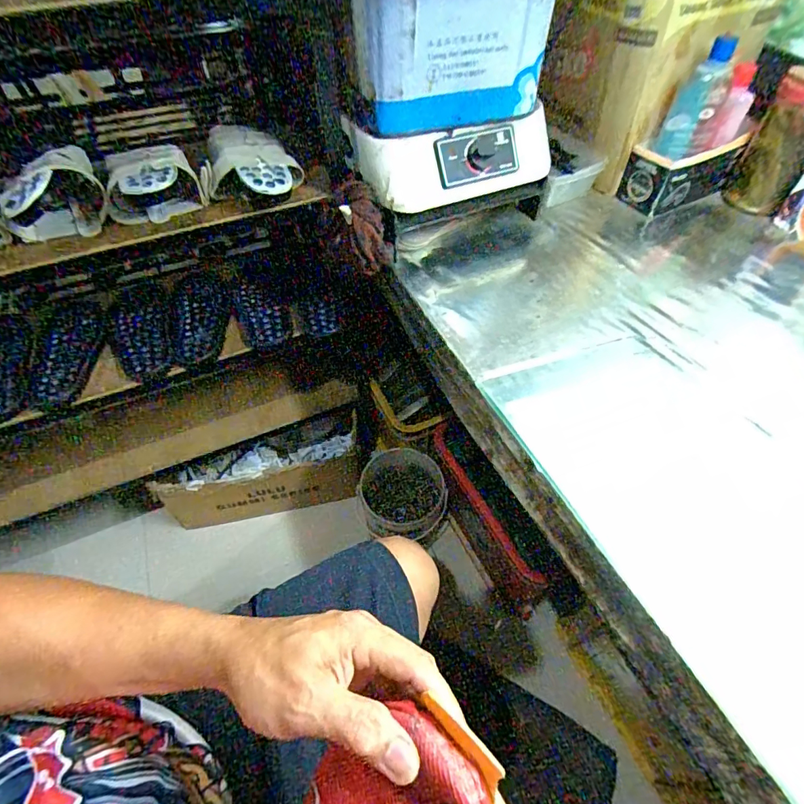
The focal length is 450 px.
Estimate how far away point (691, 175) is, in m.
0.676
